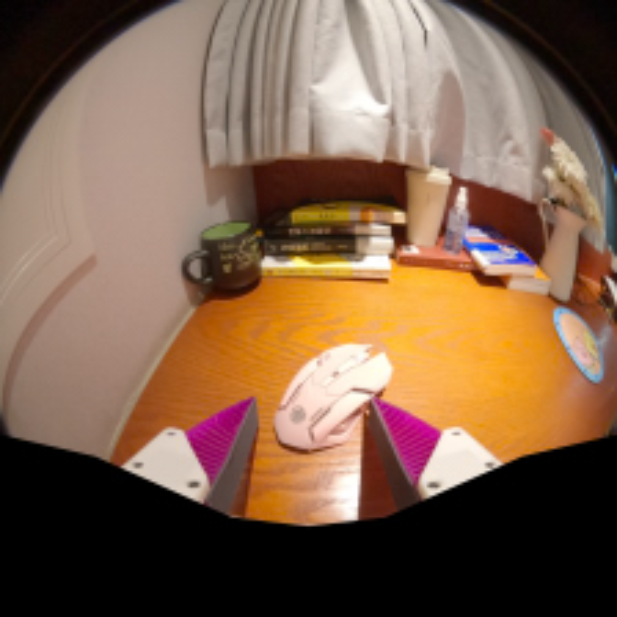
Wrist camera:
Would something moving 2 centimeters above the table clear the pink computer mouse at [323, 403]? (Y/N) N.
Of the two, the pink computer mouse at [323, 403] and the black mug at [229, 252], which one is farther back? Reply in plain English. The black mug is deeper.
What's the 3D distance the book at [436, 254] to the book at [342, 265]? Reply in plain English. It comes to 19.1 centimeters.
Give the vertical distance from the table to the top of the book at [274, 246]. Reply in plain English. It reaches 5.2 centimeters.
